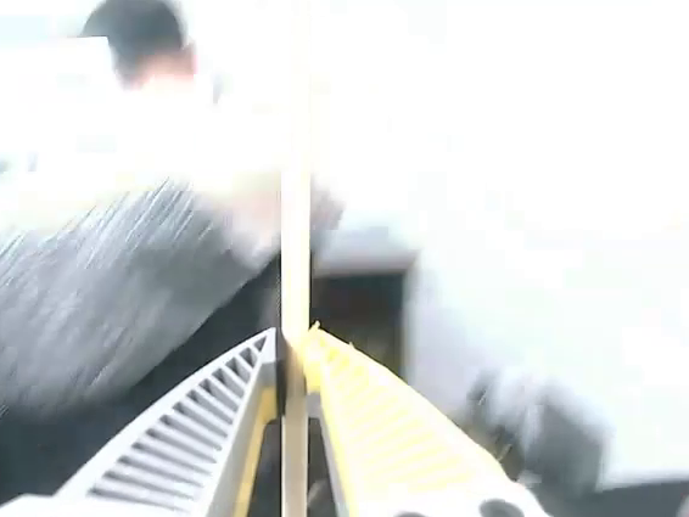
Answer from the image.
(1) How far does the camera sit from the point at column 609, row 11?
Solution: 1.03 m
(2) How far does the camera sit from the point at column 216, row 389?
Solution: 0.10 m
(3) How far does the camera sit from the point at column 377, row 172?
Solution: 1.67 m
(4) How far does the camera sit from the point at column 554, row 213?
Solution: 1.22 m
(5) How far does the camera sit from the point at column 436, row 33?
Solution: 1.56 m
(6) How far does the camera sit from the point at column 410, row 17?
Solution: 1.59 m
